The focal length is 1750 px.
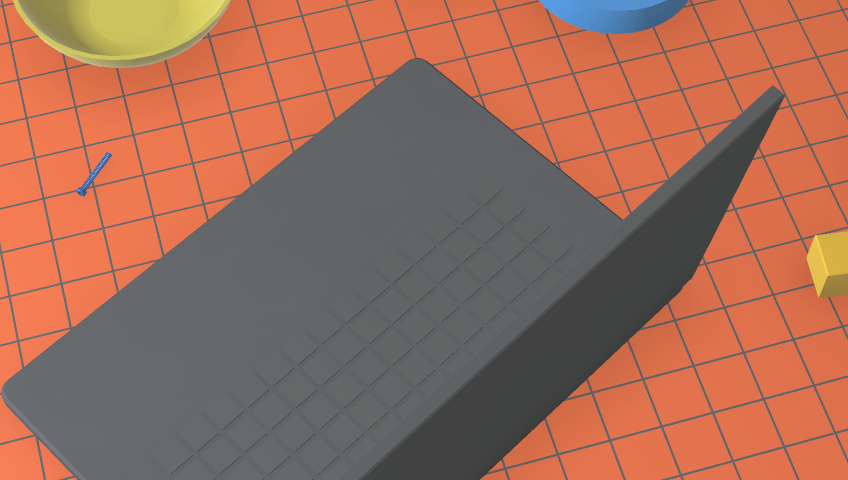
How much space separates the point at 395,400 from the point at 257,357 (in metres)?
0.08

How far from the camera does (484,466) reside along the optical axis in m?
0.95

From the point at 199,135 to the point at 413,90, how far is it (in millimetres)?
136

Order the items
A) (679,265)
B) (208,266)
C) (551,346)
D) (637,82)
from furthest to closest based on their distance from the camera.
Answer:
(637,82), (208,266), (679,265), (551,346)

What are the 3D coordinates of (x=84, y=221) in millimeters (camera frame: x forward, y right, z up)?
(1057, -205, 11)

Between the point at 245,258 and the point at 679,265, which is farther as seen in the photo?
the point at 245,258

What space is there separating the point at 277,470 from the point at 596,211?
24.9 cm

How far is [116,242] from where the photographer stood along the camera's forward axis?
1050 mm

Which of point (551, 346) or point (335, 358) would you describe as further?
point (335, 358)

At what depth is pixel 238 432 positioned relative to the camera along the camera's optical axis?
97.2 cm

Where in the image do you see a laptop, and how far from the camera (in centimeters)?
[376, 304], 101.4 centimeters

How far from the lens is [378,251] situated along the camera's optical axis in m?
1.03

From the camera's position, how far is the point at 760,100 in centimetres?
84.1

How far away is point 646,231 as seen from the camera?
82.5 centimetres

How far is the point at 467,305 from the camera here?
1014 mm

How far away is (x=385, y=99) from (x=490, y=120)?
6.7 cm

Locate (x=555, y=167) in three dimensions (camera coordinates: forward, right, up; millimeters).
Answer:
(1064, 80, 44)

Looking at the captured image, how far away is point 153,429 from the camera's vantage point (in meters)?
0.97
